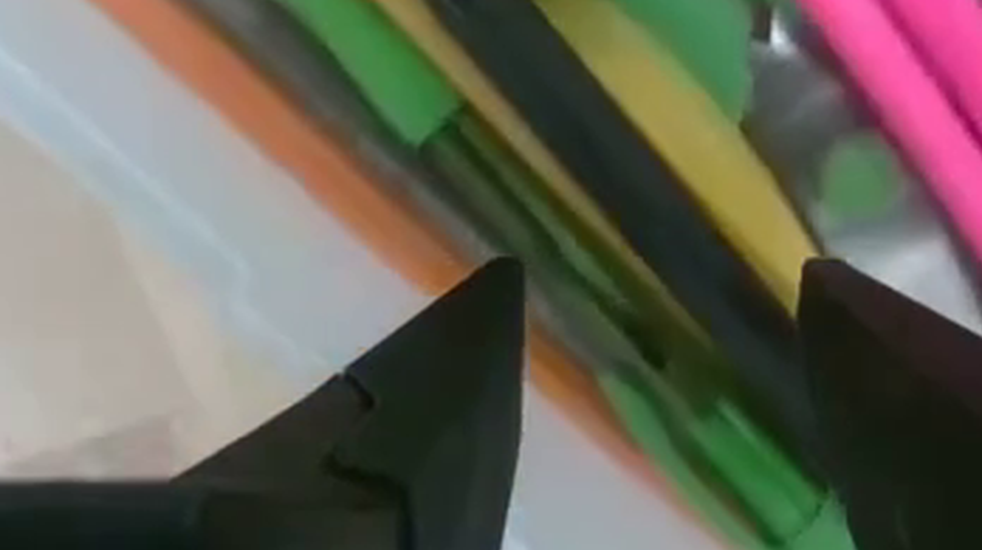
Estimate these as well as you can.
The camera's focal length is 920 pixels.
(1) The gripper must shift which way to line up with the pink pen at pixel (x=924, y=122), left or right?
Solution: Right
